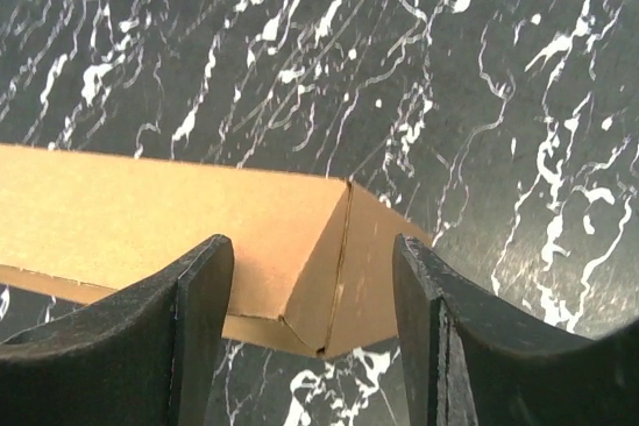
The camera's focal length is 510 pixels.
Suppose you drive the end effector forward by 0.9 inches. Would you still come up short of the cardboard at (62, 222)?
Yes
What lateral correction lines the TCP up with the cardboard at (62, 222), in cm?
10.2 centimetres to the left
